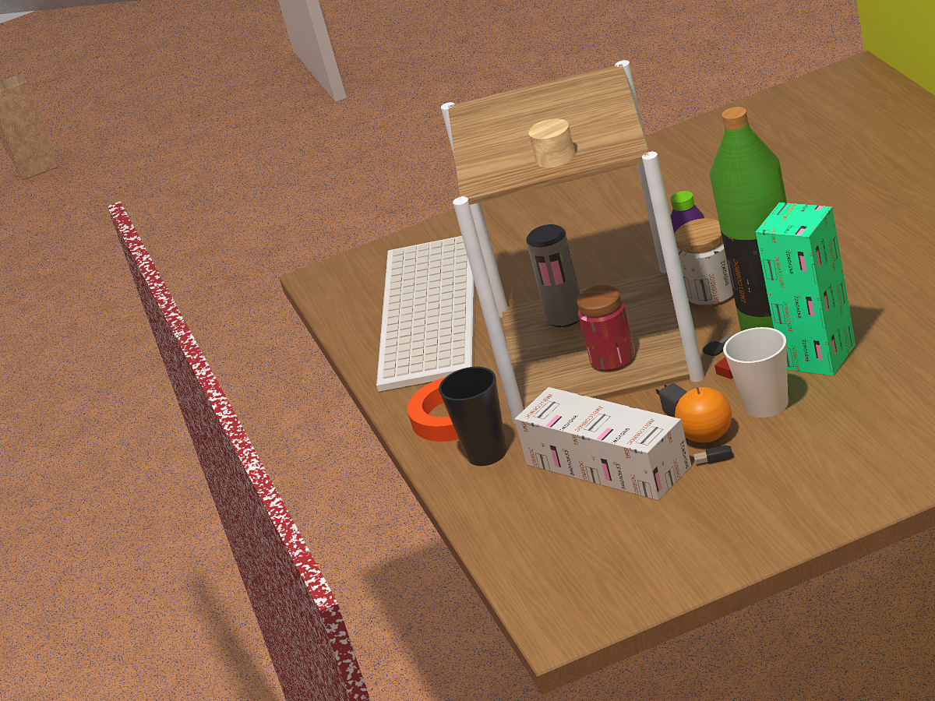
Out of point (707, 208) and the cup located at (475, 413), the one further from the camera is point (707, 208).
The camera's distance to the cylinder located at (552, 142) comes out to 8.9 feet.
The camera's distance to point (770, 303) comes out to 9.2 feet.
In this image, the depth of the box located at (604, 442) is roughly 8.8 feet.
